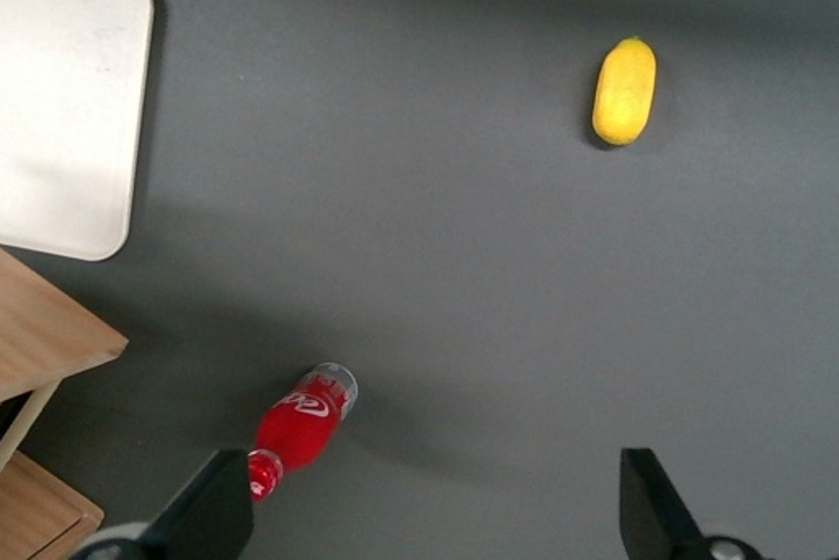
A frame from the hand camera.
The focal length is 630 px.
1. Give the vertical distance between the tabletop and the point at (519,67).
It's 0.0 cm up.
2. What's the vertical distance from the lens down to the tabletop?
The camera is at 57.8 cm.
